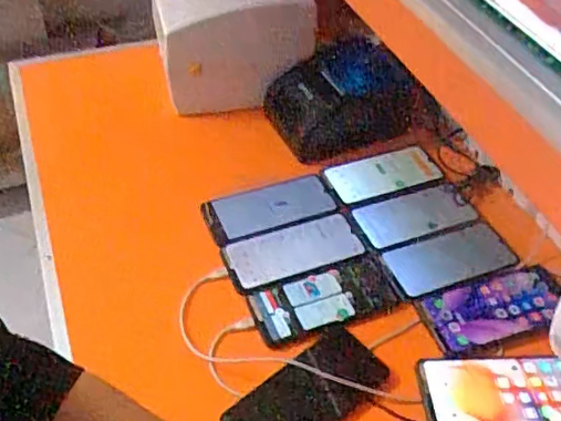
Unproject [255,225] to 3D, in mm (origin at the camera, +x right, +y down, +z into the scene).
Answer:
(-32, 19, 774)

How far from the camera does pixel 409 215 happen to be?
0.78m

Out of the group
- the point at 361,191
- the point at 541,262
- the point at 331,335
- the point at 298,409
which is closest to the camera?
the point at 298,409

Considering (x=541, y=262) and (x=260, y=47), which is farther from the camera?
(x=260, y=47)

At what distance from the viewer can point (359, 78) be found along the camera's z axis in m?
0.84

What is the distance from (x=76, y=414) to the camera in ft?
1.42

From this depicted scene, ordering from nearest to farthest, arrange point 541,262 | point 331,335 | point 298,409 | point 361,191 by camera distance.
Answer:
1. point 298,409
2. point 331,335
3. point 541,262
4. point 361,191

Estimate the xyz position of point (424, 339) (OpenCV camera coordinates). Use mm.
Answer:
(153, 137, 663)

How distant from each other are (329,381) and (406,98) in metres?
0.43

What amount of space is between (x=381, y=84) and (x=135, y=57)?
19.23 inches

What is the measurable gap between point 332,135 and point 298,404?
18.37 inches

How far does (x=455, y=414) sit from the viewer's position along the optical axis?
1.972 ft

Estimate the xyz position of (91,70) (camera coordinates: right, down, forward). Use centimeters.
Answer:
(-37.3, -27.6, 121.7)

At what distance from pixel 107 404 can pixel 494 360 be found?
0.40 meters

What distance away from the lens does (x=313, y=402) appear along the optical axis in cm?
59.5

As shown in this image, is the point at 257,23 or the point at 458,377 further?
the point at 257,23

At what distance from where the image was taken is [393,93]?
857mm

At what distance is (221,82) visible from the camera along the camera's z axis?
95.0cm

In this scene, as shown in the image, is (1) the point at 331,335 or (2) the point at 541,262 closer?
(1) the point at 331,335

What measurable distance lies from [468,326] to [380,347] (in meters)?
0.10

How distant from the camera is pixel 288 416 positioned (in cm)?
58.8

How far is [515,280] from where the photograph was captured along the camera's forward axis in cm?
71.9

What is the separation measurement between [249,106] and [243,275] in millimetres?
325
